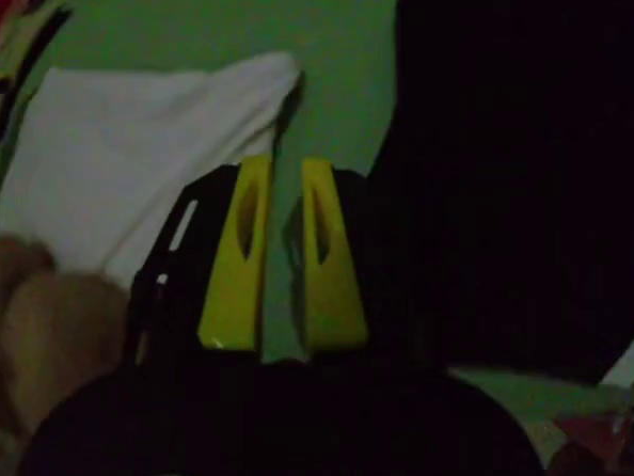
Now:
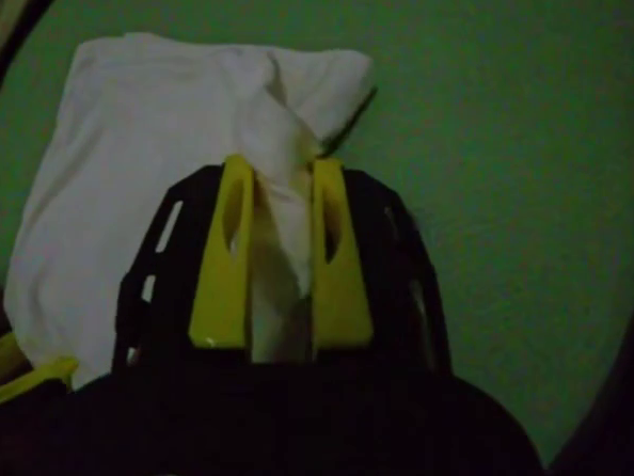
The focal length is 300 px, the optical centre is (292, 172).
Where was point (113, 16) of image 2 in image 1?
[93, 44]
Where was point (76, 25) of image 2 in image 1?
[68, 53]
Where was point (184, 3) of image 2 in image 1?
[134, 30]
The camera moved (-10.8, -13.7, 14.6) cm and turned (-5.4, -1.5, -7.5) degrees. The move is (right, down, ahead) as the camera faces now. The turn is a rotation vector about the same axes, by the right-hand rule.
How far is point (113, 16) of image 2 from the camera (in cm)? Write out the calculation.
Same point in image 1: (93, 44)
Lens distortion: too large to triangulate
Depth ≈ 28.0 cm
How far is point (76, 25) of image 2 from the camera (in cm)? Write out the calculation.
Same point in image 1: (68, 53)
Lens distortion: too large to triangulate
Depth ≈ 29.5 cm
